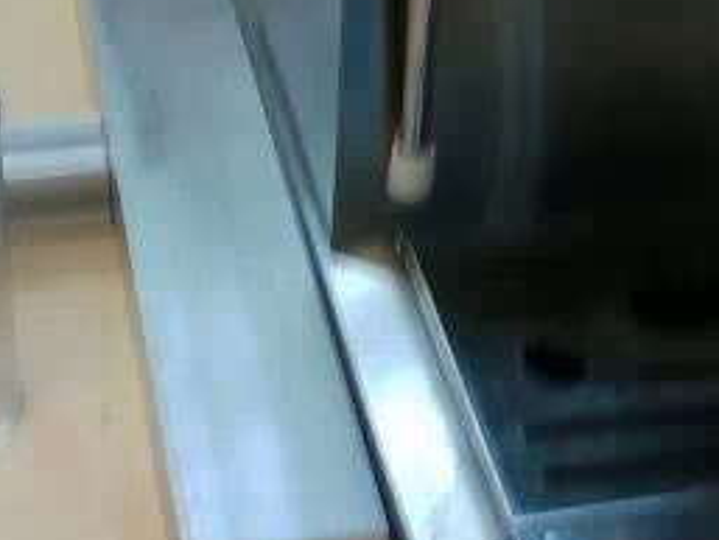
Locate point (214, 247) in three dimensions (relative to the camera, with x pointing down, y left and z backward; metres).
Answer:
(-0.007, 0.042, -0.495)

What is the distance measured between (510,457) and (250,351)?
80mm

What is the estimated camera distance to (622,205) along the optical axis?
503 millimetres

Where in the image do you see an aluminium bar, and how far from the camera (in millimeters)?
[183,275], 485 millimeters

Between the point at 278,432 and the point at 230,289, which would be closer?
the point at 278,432

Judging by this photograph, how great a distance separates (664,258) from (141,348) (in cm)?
15.3

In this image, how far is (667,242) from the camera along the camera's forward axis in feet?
1.63

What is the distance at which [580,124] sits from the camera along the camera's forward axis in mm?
477

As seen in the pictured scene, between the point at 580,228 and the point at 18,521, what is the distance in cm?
18.2

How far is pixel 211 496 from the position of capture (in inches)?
16.67

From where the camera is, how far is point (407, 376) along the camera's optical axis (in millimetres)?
453

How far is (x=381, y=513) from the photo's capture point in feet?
1.38

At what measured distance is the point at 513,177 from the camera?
1.589ft

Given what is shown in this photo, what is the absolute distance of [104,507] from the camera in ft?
1.59

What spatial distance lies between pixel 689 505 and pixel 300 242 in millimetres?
143

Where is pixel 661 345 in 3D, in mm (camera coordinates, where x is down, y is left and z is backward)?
(21, -83, -464)

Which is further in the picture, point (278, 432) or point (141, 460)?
point (141, 460)
